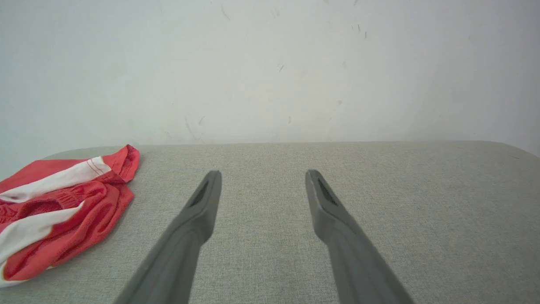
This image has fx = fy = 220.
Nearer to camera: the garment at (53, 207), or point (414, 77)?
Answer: the garment at (53, 207)
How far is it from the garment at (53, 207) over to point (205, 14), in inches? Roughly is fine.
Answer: 16 inches
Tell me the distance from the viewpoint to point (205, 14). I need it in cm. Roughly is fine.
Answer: 42 centimetres
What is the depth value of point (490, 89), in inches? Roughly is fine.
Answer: 21 inches
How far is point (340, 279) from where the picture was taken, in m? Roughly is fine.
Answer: 0.06 metres
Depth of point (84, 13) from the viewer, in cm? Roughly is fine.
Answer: 41 centimetres
